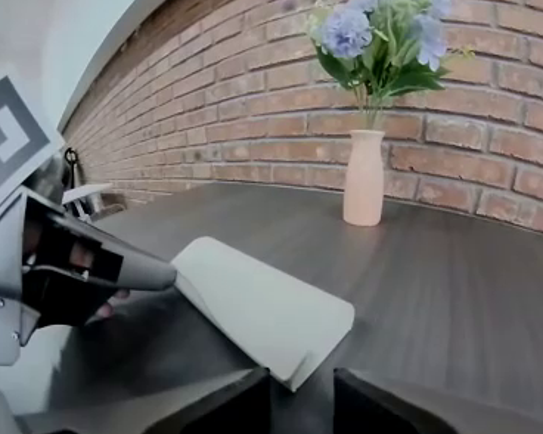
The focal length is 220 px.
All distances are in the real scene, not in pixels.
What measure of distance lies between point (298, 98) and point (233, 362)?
53.4cm

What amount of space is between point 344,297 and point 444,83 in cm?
42.6

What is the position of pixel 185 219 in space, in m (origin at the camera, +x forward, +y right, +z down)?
(0.398, -0.156, 0.001)

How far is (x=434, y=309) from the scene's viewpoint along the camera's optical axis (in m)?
0.136

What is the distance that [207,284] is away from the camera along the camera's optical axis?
0.512 ft

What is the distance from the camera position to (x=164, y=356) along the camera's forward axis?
124 millimetres

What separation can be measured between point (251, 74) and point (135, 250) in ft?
1.852

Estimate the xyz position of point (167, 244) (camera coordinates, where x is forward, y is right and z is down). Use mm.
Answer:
(300, -146, 35)

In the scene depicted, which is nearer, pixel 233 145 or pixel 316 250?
pixel 316 250

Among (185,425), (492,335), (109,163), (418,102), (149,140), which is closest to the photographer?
(185,425)

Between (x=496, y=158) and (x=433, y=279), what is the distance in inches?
12.55

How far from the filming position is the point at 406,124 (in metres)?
0.376

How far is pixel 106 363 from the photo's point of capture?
0.117 meters

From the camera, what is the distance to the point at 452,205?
35.3cm

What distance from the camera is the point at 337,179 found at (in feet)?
1.623

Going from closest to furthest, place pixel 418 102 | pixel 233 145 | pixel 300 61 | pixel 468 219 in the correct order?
pixel 468 219
pixel 418 102
pixel 300 61
pixel 233 145

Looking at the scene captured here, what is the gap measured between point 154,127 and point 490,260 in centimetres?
113.4

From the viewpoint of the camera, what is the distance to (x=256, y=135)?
0.602m

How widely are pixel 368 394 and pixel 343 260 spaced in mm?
164

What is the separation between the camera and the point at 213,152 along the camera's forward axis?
28.45 inches

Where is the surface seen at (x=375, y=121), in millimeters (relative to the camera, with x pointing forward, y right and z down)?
(411, 201, -198)

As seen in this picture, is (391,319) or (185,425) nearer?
(185,425)

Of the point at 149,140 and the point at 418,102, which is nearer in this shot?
the point at 418,102
